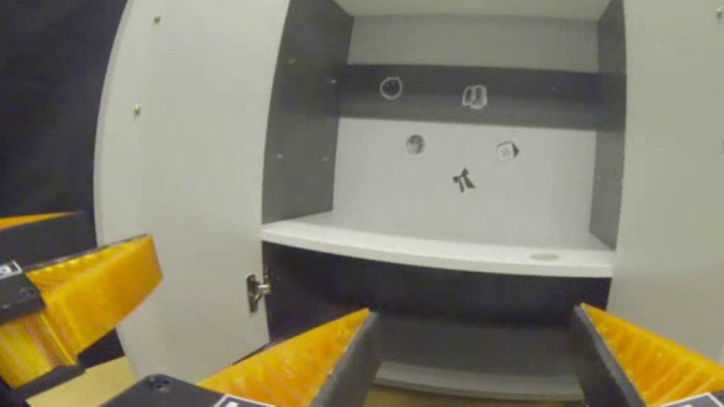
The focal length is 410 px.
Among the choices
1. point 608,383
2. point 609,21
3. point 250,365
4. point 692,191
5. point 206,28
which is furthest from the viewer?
point 609,21

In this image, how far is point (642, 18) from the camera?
293 mm

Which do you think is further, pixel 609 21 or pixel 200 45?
pixel 609 21

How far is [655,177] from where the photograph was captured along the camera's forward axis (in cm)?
27.6

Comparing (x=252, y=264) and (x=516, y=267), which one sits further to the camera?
(x=252, y=264)

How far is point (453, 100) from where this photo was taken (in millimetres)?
681

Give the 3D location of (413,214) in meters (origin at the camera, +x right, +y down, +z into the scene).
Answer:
(0.095, 0.023, 0.734)

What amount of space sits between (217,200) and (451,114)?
440 mm

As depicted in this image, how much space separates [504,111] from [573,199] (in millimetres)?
214

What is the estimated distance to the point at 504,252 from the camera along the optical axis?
0.477 meters

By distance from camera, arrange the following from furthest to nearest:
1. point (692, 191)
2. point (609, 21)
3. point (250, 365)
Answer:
point (609, 21) > point (692, 191) > point (250, 365)

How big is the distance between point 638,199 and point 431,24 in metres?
0.550

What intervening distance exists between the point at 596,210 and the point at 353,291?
47.1 cm

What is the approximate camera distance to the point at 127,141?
0.332m

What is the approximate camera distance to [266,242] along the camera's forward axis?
0.568 m

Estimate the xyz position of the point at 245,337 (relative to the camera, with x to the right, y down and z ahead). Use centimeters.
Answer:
(-17.3, 21.3, 51.8)

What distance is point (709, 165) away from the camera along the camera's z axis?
0.181 m

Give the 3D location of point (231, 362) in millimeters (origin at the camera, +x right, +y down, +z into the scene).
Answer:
(-190, 244, 485)

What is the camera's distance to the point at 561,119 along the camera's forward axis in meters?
0.609

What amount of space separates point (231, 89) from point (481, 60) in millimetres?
447

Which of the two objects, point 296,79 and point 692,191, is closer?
point 692,191

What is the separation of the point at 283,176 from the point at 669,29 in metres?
0.546

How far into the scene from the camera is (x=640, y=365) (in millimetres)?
87
